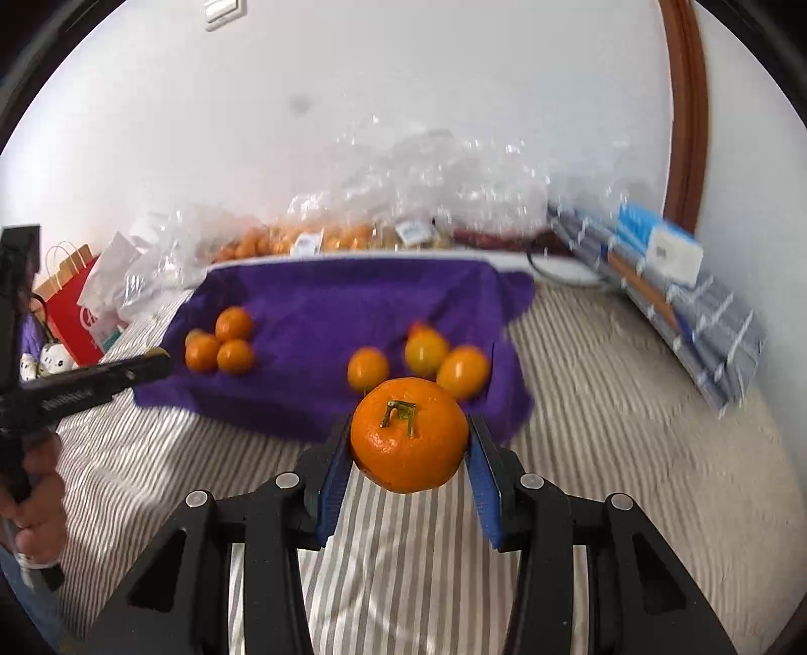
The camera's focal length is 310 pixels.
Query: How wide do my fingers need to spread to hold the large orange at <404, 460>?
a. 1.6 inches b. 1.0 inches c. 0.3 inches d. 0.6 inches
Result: a. 1.6 inches
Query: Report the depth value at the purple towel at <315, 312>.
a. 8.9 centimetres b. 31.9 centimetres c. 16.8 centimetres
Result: b. 31.9 centimetres
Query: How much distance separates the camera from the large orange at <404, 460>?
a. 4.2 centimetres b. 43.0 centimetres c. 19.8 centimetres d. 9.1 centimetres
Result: d. 9.1 centimetres
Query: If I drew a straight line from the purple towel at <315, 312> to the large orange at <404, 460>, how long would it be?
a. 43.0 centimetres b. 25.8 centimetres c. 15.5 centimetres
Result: b. 25.8 centimetres
